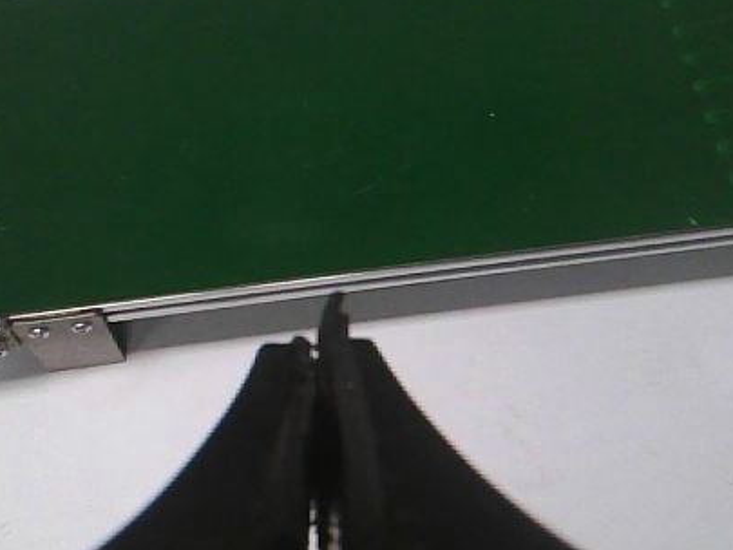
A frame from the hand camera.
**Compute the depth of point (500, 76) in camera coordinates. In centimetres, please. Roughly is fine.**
38 cm

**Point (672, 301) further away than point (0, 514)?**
yes

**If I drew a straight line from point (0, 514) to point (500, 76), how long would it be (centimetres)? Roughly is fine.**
28 cm

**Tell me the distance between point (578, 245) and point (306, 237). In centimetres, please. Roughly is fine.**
11 cm

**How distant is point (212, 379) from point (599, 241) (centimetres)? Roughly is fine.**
18 cm

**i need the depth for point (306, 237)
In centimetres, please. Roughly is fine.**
35 cm

